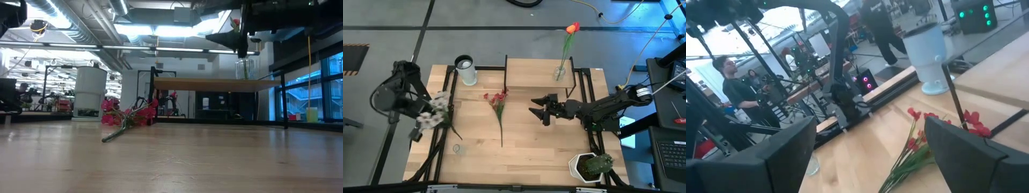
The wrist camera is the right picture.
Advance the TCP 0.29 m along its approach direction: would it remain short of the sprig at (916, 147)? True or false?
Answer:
false
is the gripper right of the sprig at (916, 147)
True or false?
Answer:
false
